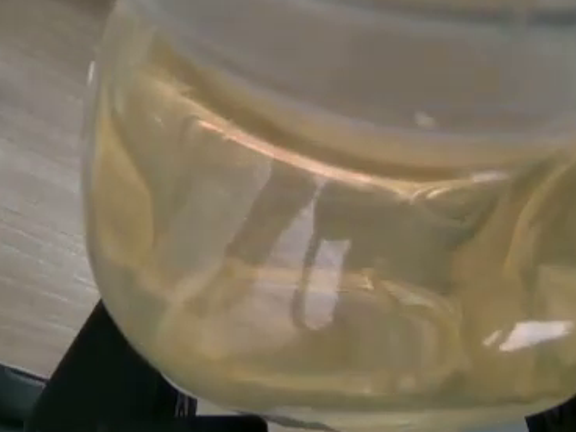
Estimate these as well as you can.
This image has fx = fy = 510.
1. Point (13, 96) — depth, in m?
0.384 m.
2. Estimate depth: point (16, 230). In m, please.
0.359 m.
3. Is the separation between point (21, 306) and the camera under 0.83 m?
Yes.
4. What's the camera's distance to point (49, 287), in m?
0.358 m.
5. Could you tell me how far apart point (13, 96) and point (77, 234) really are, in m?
0.117 m.
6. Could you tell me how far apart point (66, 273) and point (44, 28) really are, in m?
0.200 m.
